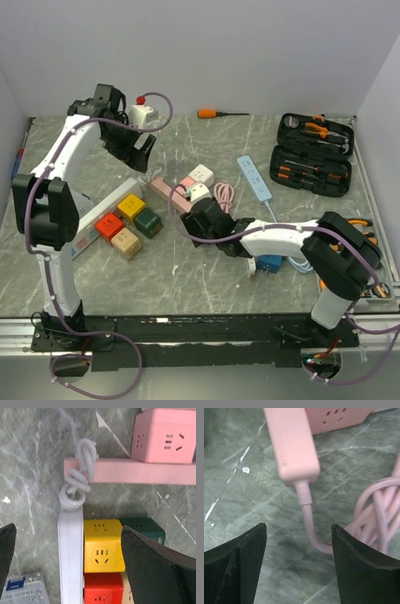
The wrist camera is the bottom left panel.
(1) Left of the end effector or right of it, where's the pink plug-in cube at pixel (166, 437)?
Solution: From what I can see, right.
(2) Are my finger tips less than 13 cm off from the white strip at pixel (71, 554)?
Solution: yep
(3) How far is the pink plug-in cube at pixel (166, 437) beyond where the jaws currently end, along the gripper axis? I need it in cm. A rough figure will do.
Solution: Something like 11 cm.
